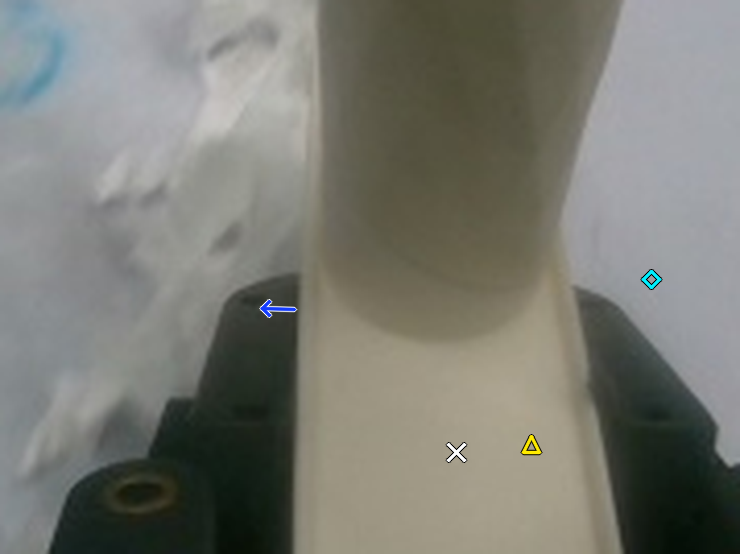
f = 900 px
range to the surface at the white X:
8.1 centimeters.
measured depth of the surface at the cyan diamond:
20.8 centimeters.
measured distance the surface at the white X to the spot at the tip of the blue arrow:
3.2 centimeters.
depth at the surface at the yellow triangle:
8.2 centimeters.
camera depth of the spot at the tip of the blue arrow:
10.3 centimeters.
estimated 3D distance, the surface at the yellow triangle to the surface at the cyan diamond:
13.6 centimeters.
